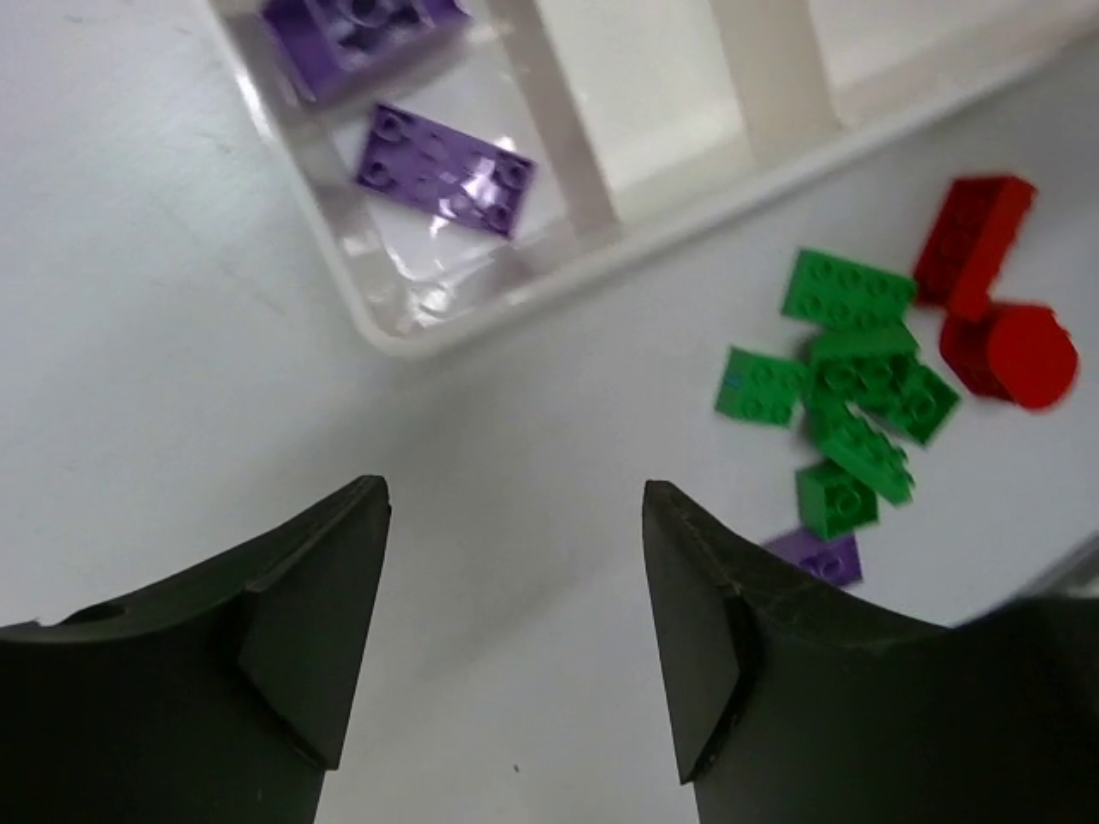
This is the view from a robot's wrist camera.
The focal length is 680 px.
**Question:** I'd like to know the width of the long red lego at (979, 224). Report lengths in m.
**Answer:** 0.034 m

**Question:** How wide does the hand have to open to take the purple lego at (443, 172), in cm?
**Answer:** 3.0 cm

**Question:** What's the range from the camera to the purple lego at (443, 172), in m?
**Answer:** 0.250 m

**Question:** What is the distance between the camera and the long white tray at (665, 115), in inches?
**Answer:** 11.1 in

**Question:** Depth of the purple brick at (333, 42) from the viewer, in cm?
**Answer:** 21.2 cm

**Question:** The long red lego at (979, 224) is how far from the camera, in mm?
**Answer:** 306 mm

